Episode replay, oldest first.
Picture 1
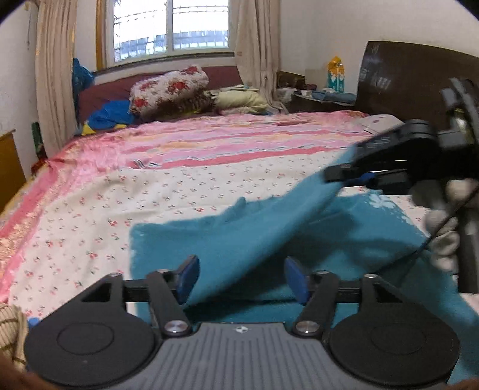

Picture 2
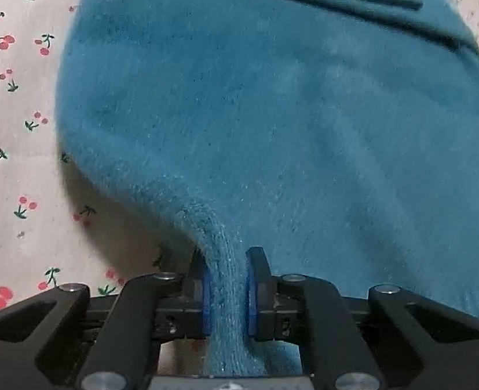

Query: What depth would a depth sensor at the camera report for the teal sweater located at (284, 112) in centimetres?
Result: 27.4 centimeters
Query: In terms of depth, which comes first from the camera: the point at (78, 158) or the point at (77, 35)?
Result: the point at (78, 158)
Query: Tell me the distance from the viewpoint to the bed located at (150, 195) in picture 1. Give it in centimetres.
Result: 42.7 centimeters
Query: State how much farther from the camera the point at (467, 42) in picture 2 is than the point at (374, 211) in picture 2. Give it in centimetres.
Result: 15.9 centimeters
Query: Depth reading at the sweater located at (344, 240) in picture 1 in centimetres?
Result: 28.4 centimeters
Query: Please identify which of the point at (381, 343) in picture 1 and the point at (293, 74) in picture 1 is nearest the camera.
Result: the point at (381, 343) in picture 1
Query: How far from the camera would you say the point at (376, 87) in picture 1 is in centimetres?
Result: 115.1 centimeters
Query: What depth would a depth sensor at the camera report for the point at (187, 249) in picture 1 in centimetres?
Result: 26.4 centimeters
